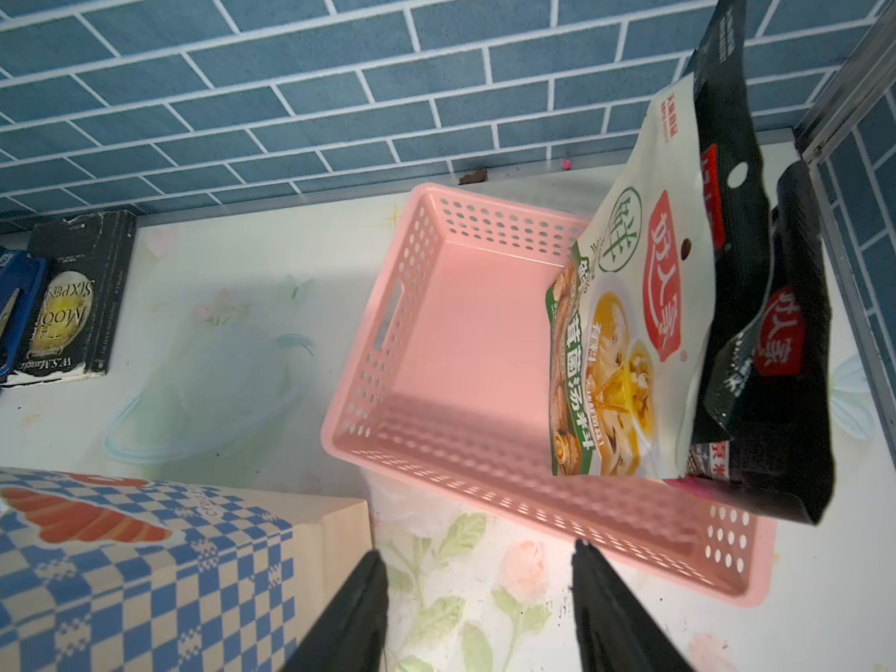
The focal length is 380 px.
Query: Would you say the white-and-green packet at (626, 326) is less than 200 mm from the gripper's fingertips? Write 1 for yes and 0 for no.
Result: 1
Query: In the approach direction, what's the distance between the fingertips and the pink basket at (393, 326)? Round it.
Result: It's 29 cm.
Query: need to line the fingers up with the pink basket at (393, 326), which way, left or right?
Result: Hmm, left.
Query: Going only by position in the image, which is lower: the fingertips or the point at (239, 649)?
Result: In the image, the point at (239, 649) appears lower than the fingertips.
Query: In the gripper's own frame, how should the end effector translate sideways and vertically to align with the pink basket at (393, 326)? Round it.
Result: It's 8 cm left and 6 cm down in the gripper's frame.
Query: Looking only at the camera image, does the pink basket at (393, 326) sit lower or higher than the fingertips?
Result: The pink basket at (393, 326) is higher in the camera image.
